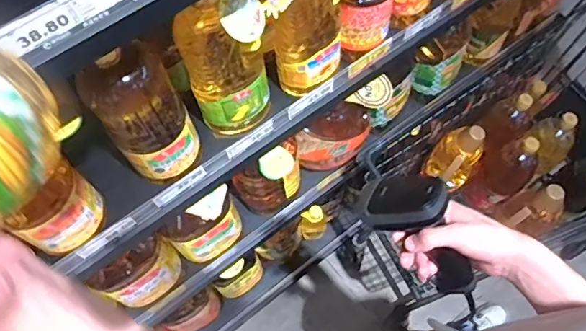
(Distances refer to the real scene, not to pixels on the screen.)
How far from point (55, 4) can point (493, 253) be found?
0.476 metres

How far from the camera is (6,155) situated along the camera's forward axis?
11.40 inches

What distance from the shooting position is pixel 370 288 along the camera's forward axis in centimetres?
152.0

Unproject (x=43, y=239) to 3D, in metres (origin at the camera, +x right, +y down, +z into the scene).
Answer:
(-0.340, 0.101, 0.650)

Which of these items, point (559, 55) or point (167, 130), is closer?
point (167, 130)

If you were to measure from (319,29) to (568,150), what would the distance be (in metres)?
0.715

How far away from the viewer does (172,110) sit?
2.172 feet

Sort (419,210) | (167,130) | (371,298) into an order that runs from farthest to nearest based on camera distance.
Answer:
(371,298), (167,130), (419,210)

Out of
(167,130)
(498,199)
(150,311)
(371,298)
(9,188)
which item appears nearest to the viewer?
(9,188)

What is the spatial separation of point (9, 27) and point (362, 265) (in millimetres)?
1266

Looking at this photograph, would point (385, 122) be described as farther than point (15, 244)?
Yes

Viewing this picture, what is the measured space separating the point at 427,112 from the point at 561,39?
13.49 inches

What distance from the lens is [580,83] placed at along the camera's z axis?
1.085 metres

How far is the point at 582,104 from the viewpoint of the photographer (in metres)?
1.102

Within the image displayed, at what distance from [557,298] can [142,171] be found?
0.568 meters

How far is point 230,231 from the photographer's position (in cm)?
100.2

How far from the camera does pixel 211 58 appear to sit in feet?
2.141

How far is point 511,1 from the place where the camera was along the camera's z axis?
1.137 meters

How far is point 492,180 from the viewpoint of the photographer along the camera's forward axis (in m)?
1.123

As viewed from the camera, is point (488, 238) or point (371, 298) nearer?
point (488, 238)

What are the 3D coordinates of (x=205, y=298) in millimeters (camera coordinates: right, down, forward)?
(-227, 345, 1231)

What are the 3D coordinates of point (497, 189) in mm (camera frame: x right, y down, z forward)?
(481, 56, 1110)

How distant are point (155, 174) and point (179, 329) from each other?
72.8 centimetres
